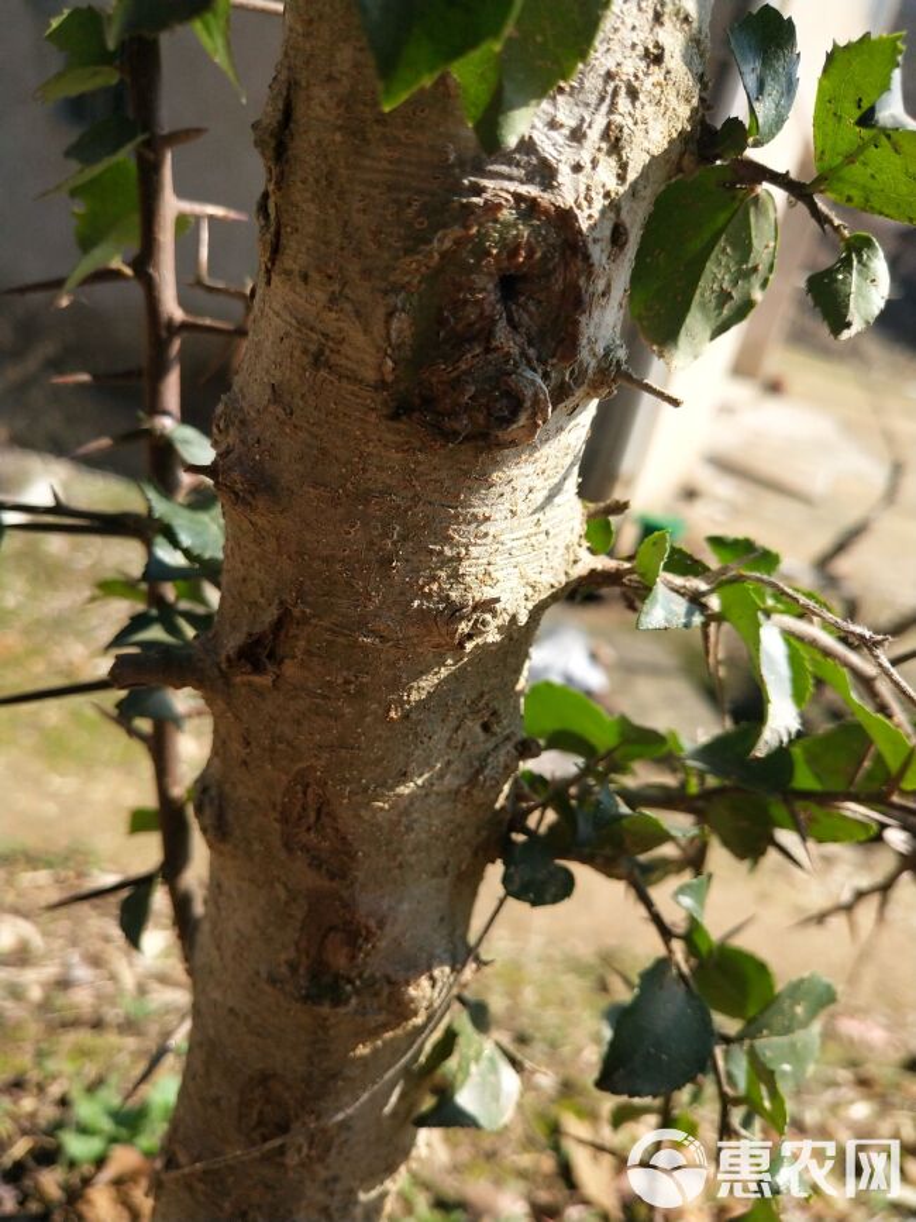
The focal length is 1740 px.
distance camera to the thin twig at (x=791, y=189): 37 centimetres
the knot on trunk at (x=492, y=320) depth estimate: 34 centimetres
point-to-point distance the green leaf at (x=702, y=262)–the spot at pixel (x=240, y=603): 13 centimetres
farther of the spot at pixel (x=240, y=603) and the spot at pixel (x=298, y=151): the spot at pixel (x=240, y=603)
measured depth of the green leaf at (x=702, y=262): 38 centimetres
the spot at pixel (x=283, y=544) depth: 38 centimetres
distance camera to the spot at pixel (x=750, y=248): 38 centimetres
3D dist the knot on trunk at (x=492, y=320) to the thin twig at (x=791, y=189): 8 centimetres
